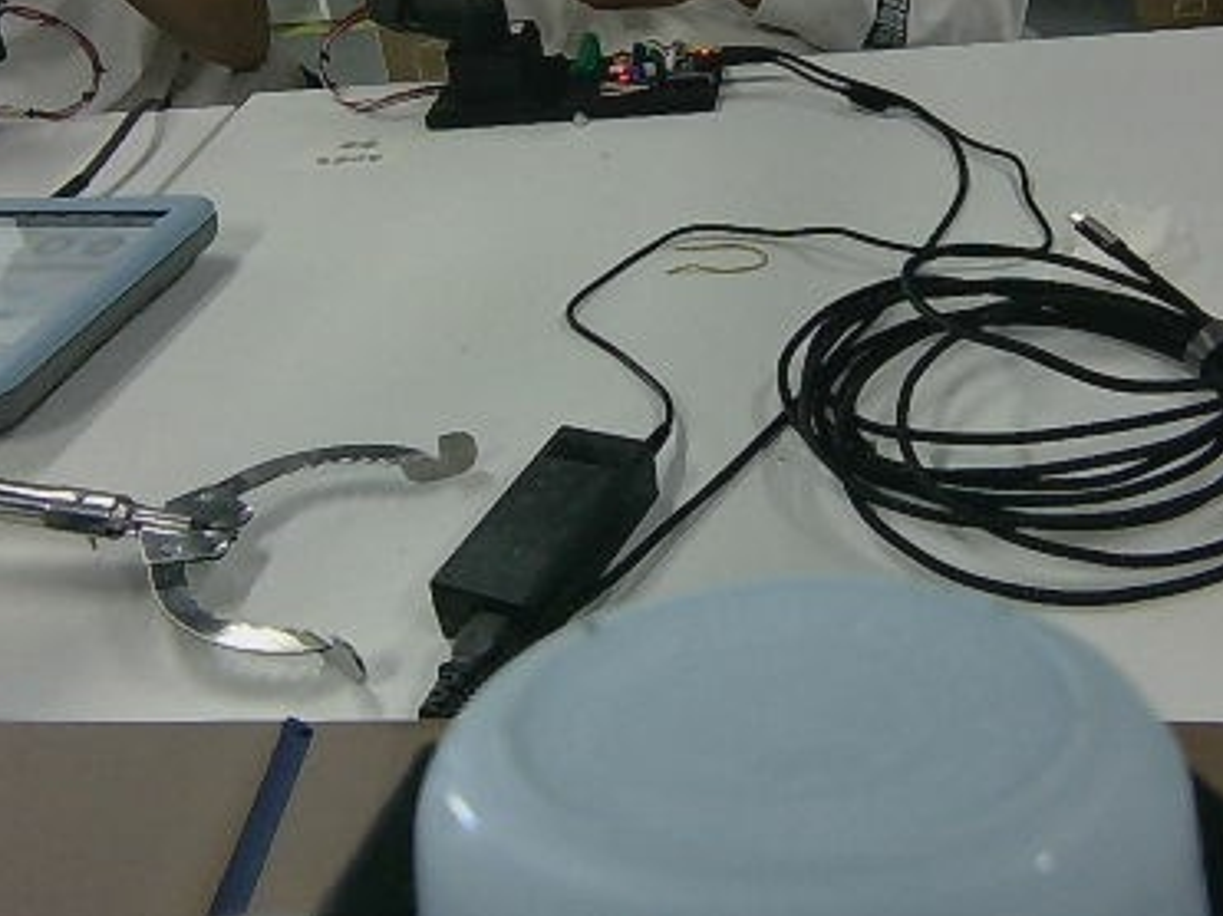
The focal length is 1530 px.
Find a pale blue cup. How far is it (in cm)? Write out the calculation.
Pixel: (845, 812)
Opposite edges: (420, 812), (1191, 812)
Apparent size = 1191 - 420 = 771 px
True size ≈ 6.0 cm
Depth = focal length · true size / apparent size = 1530 · 6.0 / 771 = 11.9 cm
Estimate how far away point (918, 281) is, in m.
0.751
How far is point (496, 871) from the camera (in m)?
0.110
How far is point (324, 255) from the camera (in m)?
0.893
